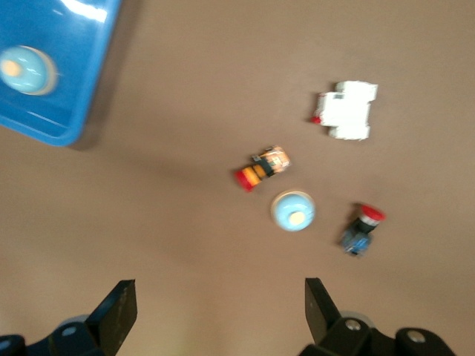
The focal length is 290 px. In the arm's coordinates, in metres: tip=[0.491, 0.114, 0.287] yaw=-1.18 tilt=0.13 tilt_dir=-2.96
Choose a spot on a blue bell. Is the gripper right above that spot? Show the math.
Blue bell: at (292, 211)
Where the gripper would land: (235, 171)
Offset right in the image ≈ 0.085 m
Offset up in the image ≈ -0.053 m
Image right, in the arm's axes = (cos(yaw), sin(yaw)) = (cos(-1.18), sin(-1.18)) = (0.381, -0.925)
Image up, in the arm's axes = (-sin(yaw), cos(yaw)) = (0.925, 0.381)
Move = offset right × image right + offset up × image up = 0.085 × (0.381, -0.925) + (-0.053) × (0.925, 0.381) = (-0.017, -0.099) m
Target = tip + move = (0.491, 0.114) + (-0.017, -0.099) = (0.474, 0.015) m
Length of the move = √((-0.017)² + (-0.099)²) = 0.100 m
Lined up (within 0.02 m)? 0.100 ≥ 0.02, so no
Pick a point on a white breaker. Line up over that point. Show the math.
White breaker: at (345, 111)
Where the gripper would land: (235, 171)
Offset right in the image ≈ 0.153 m
Offset up in the image ≈ 0.090 m
Image right, in the arm's axes = (cos(yaw), sin(yaw)) = (cos(-1.18), sin(-1.18)) = (0.381, -0.925)
Image up, in the arm's axes = (-sin(yaw), cos(yaw)) = (0.925, 0.381)
Move = offset right × image right + offset up × image up = 0.153 × (0.381, -0.925) + 0.090 × (0.925, 0.381) = (0.142, -0.107) m
Target = tip + move = (0.491, 0.114) + (0.142, -0.107) = (0.633, 0.007) m
Length of the move = √(0.142² + (-0.107)²) = 0.178 m
Lined up before moving (within 0.02 m)? 0.178 ≥ 0.02, so no
